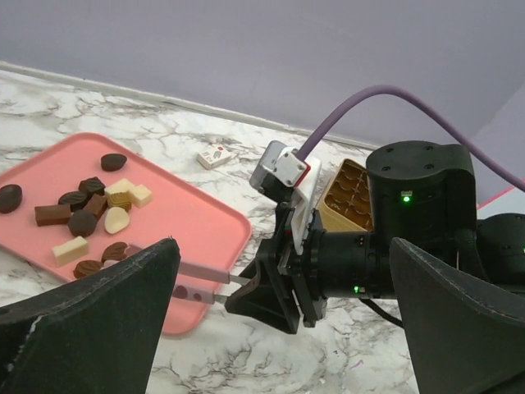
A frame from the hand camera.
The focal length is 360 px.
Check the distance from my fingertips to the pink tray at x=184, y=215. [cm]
41.1 cm
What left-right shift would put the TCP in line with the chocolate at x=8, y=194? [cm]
left by 33.5 cm
